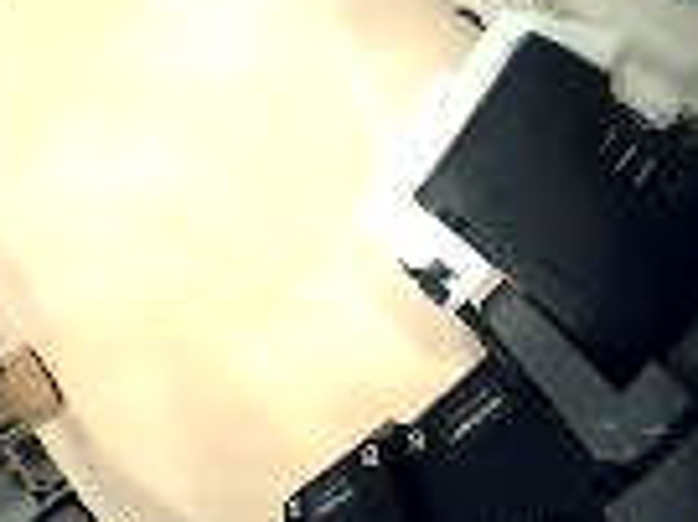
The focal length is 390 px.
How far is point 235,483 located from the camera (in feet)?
0.846

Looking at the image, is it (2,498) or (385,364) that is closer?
(385,364)

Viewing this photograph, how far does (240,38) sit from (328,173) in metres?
0.063

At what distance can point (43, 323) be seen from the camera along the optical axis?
1.071 feet

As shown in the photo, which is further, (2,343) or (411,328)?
(2,343)

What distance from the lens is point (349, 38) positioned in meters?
0.118

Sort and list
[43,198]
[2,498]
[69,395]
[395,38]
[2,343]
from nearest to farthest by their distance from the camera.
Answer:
[395,38]
[43,198]
[69,395]
[2,343]
[2,498]

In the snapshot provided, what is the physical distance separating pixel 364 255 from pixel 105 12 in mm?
178

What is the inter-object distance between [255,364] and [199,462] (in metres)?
0.143

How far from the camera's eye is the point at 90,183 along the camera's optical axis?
20.4cm

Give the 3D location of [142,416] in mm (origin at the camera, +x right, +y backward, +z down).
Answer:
(-164, -286, 134)

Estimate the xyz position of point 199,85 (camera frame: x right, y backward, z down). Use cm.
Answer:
(-6.2, -14.6, -7.4)

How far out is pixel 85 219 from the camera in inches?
8.69

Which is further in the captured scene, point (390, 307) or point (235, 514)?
point (235, 514)

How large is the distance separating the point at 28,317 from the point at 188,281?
319mm

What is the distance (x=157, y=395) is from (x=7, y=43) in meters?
0.300

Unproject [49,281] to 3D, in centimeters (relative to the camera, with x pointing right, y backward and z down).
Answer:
(-26.2, -28.4, 2.6)

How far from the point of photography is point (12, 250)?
30.8 centimetres

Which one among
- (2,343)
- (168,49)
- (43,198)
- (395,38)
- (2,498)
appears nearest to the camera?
(395,38)

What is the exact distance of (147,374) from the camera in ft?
0.836

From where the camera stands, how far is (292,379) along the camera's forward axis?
189mm

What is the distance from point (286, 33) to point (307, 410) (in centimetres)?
17.1

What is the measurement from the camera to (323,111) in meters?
0.131
